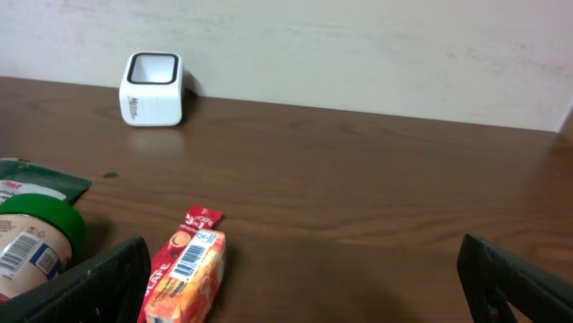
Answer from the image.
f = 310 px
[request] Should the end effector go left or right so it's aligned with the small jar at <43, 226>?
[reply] Left.
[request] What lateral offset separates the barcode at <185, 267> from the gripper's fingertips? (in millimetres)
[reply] Left by 78 millimetres.
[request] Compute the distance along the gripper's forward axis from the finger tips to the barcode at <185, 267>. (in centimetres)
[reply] About 8.4 centimetres.
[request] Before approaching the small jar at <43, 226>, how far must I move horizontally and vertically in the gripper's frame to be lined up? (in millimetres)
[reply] Left by 189 millimetres, down by 72 millimetres.
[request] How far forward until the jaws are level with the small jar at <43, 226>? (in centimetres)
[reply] About 10.7 centimetres.
